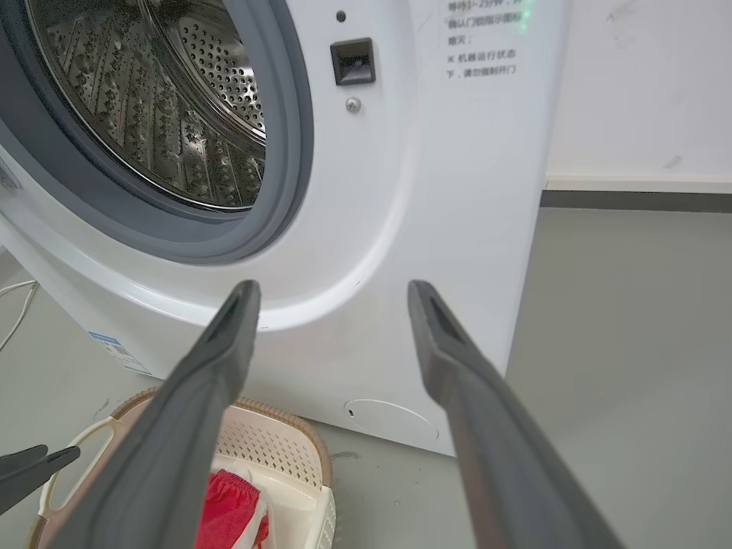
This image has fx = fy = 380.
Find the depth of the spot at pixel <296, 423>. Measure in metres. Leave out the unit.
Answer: 0.403
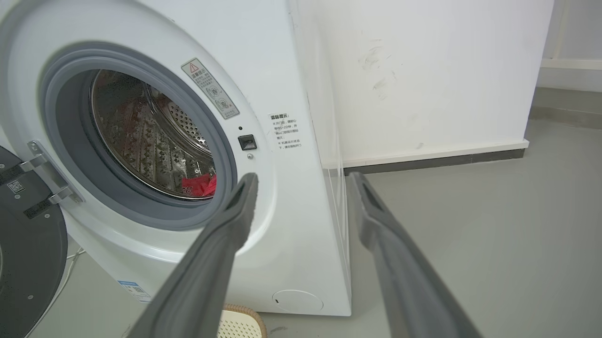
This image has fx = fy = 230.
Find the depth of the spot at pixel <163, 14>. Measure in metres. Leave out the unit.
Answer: 0.235
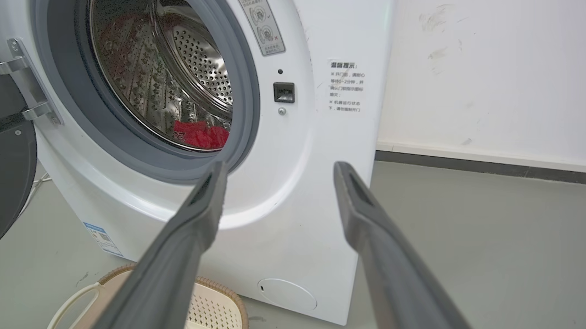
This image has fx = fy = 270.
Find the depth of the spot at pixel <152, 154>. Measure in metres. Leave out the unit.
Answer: 0.455
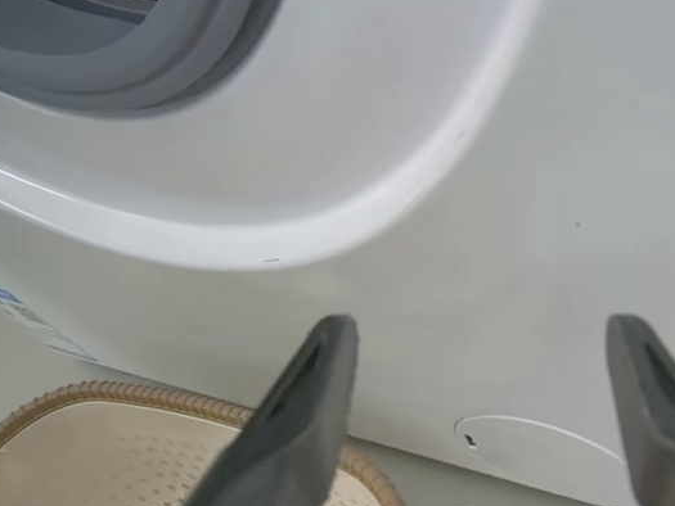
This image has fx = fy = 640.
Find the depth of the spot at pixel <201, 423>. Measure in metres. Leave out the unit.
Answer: 0.403
